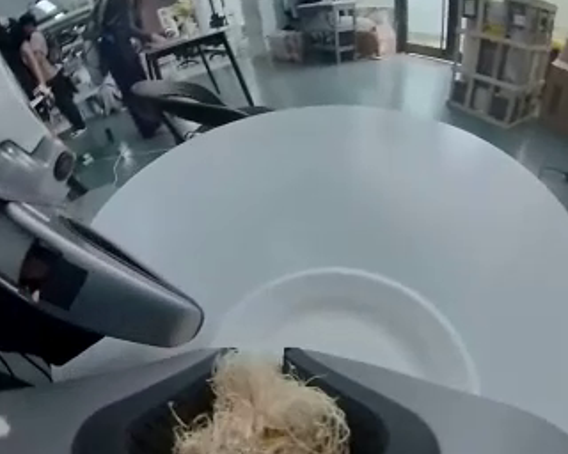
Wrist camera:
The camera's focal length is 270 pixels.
Comparing the point at (x=444, y=31) with the point at (x=348, y=190), the object at greater depth is the point at (x=444, y=31).
For the point at (x=378, y=208) versus the point at (x=251, y=126), the deeper object is the point at (x=251, y=126).
Measured point to point, the point at (x=444, y=31) and the point at (x=251, y=126) are 391.9 centimeters apart.
Looking at the point at (x=476, y=208) and the point at (x=327, y=7), the camera sits closer to the point at (x=476, y=208).
